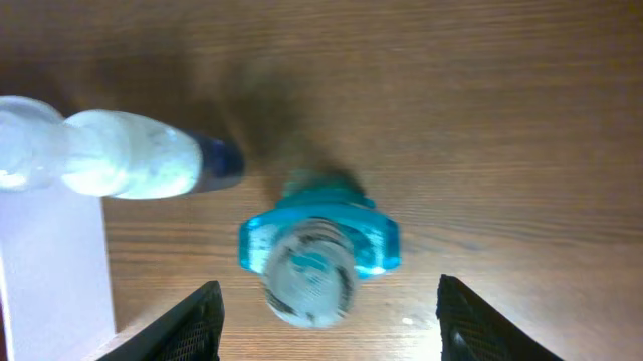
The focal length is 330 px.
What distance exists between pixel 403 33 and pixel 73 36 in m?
0.286

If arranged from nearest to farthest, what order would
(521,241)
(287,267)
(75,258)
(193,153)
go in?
(287,267), (193,153), (75,258), (521,241)

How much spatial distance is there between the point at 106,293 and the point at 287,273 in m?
0.258

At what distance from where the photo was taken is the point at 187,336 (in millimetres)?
72

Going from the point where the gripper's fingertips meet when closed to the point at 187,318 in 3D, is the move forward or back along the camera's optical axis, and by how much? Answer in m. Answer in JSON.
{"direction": "back", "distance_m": 0.023}

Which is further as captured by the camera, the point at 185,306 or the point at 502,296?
the point at 502,296

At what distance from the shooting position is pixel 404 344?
27.5 cm

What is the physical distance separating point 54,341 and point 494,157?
357mm

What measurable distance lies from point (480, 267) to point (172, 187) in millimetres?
245

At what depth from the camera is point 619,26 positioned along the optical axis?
0.861 feet

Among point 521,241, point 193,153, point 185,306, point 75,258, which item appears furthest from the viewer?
point 521,241

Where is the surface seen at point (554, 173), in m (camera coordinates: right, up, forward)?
(0.194, 0.005, 0.267)

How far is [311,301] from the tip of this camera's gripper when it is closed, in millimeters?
6

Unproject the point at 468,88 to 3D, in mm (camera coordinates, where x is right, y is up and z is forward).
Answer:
(124, 75, 269)

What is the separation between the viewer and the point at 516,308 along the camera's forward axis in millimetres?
270

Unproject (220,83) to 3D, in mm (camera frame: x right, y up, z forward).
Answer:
(-84, 82, 278)

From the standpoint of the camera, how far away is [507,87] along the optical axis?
267 millimetres

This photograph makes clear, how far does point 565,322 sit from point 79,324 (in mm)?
389

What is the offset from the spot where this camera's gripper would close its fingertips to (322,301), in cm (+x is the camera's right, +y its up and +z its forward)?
(0.1, -0.3, 0.5)

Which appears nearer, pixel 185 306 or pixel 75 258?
pixel 185 306

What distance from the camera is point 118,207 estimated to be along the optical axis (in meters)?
0.283

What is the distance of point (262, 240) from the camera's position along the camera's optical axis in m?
0.144

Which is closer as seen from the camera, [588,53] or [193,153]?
[193,153]

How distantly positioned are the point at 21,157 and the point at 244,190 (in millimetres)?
173

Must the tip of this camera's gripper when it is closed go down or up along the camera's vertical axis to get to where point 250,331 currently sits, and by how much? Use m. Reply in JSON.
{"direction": "down", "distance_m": 0.097}

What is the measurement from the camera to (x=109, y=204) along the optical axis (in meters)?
0.283

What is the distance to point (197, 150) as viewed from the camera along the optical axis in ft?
0.599
